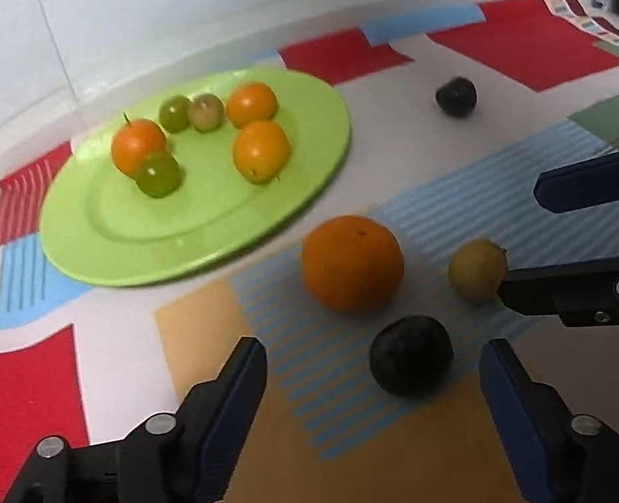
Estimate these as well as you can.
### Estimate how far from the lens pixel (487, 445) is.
It's about 12.4 cm away.

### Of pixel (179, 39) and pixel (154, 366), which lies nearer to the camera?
It's pixel (154, 366).

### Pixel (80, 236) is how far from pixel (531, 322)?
Looks like 24.7 cm.

